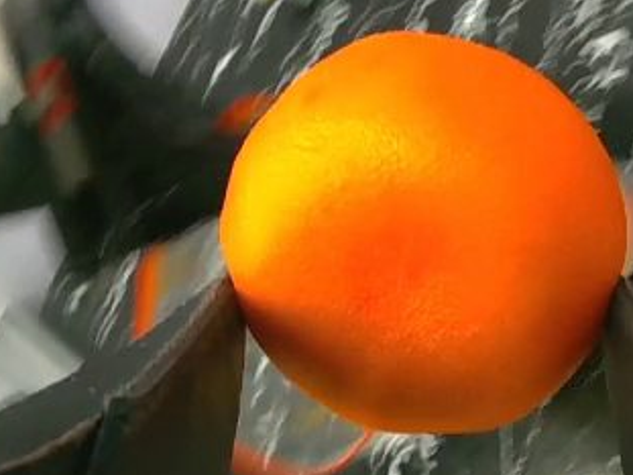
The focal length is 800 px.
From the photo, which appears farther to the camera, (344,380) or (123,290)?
(123,290)

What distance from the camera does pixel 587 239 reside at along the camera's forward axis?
0.416ft

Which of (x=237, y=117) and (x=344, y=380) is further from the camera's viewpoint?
(x=237, y=117)

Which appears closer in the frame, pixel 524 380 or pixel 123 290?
pixel 524 380

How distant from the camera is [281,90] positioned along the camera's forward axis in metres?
0.764

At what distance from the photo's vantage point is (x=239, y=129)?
0.324 m

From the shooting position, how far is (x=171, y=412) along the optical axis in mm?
102

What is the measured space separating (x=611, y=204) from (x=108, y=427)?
3.47 inches

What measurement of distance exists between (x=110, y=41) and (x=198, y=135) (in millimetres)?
49

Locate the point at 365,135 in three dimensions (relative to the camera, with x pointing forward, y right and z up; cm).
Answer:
(12.5, 0.8, 1.6)

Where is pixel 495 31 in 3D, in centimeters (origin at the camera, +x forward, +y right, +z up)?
(61.3, 14.2, 16.4)

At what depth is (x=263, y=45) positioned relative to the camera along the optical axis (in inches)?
31.62

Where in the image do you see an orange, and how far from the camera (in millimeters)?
(422, 229), 124 millimeters

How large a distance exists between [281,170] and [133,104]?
0.179 meters

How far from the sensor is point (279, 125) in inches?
5.23

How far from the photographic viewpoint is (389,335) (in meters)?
0.129

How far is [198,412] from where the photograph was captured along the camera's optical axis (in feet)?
0.371

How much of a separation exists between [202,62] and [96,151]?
0.594m
